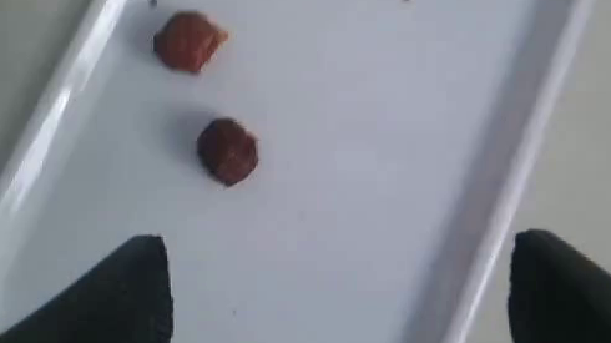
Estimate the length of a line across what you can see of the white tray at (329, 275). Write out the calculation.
Physical size ~ 19.8 cm
Edges: (62, 65), (505, 232)
Size in the image = sqrt((505 - 62)**2 + (232 - 65)**2) = 473 px
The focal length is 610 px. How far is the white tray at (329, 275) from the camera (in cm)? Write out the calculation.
Depth = focal length * physical size / size in the image = 610 * 19.8 / 473 = 25.5 cm
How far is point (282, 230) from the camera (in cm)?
24.8
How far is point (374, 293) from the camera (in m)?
0.239
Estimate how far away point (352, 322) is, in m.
0.238
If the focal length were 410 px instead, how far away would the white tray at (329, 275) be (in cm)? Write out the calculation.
Depth = focal length * physical size / size in the image = 410 * 19.8 / 473 = 17.2 cm
